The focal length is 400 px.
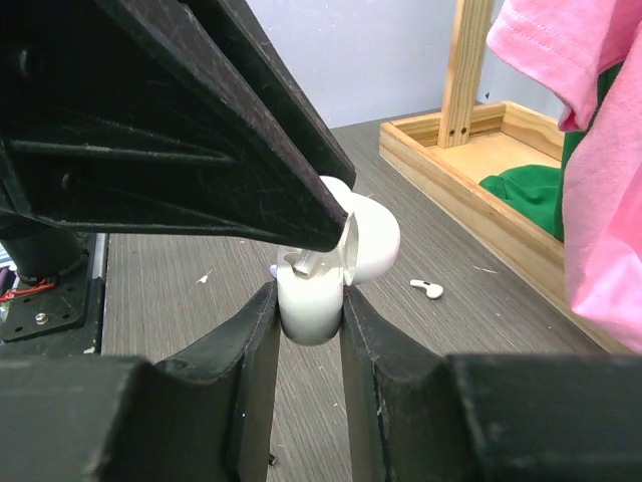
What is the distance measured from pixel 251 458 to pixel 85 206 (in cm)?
7.3

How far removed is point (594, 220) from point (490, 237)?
0.603ft

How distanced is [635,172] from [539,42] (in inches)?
3.91

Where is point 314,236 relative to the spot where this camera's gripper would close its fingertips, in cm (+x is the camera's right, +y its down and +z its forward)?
(0.2, -2.0, -4.0)

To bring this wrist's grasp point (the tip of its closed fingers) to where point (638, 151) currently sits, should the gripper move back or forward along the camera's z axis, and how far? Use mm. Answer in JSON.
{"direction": "forward", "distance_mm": 63}

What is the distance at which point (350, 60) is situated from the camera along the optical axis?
2.367 feet

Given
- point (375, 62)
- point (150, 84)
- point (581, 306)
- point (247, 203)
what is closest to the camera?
point (150, 84)

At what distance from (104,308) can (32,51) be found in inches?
14.17

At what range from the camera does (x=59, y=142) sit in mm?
84

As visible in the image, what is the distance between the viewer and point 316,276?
4.60 inches

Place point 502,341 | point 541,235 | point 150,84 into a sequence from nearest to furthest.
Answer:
point 150,84 < point 502,341 < point 541,235

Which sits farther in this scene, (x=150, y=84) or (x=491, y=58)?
(x=491, y=58)

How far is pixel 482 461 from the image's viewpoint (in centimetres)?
2.9

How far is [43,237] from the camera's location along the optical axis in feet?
1.261

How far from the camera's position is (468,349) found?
0.327m

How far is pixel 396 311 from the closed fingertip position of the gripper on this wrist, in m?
0.232

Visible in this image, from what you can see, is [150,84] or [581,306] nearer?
[150,84]

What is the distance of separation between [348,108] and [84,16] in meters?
0.744

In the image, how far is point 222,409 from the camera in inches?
2.40

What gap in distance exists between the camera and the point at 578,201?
0.791 ft

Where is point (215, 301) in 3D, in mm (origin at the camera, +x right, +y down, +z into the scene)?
(-99, 55, 387)

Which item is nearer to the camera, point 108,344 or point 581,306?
point 581,306

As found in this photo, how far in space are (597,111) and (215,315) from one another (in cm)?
33.0

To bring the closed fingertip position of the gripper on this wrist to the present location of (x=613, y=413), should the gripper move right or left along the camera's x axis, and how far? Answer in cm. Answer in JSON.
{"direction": "right", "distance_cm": 2.6}

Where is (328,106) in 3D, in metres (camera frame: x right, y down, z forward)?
(0.025, -0.267, 0.758)

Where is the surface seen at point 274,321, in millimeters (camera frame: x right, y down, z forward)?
(-13, 23, 120)

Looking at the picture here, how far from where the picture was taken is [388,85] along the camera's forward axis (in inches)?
30.52
